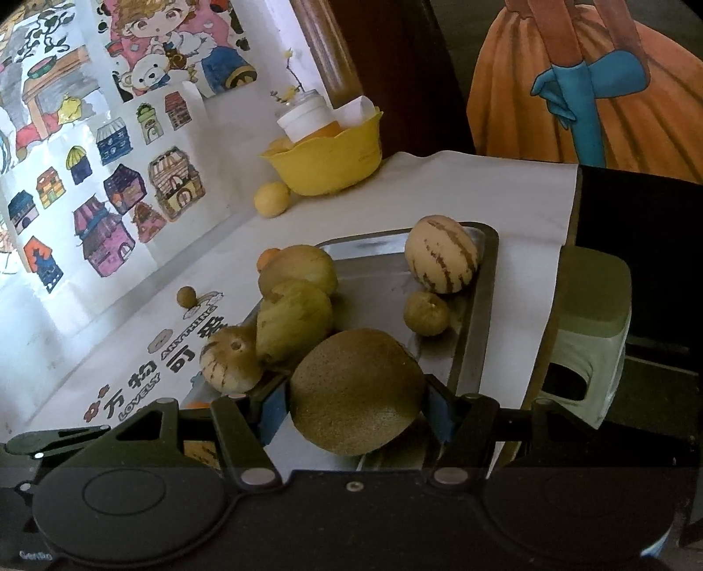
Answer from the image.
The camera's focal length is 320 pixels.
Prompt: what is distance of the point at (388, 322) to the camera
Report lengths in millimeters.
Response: 239 millimeters, roughly.

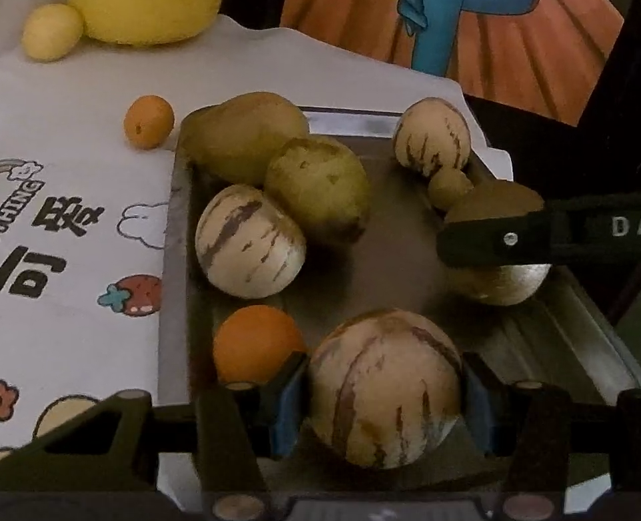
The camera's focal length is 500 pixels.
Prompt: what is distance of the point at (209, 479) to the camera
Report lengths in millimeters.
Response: 71 millimeters, roughly.

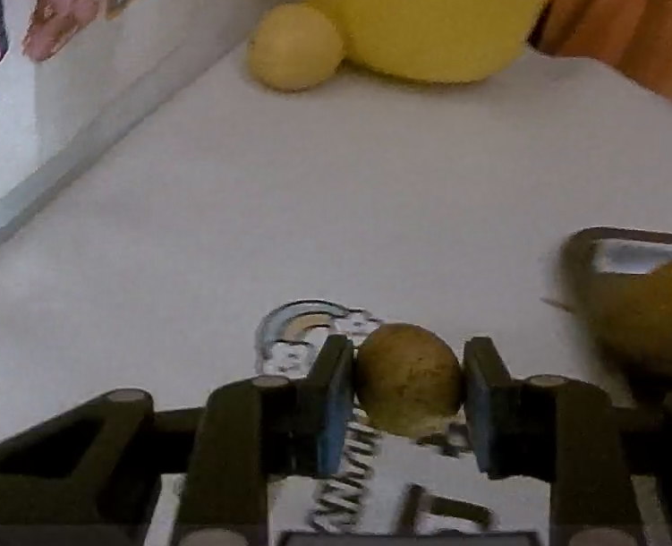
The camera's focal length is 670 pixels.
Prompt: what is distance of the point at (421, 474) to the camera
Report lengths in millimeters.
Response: 226 millimeters, roughly.

